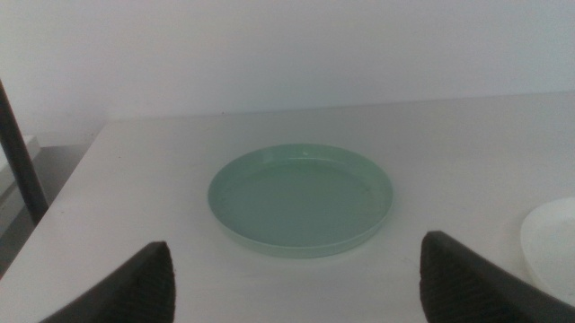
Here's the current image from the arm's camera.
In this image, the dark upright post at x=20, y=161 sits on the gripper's left.
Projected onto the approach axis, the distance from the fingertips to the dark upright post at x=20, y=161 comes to 27.3 cm.
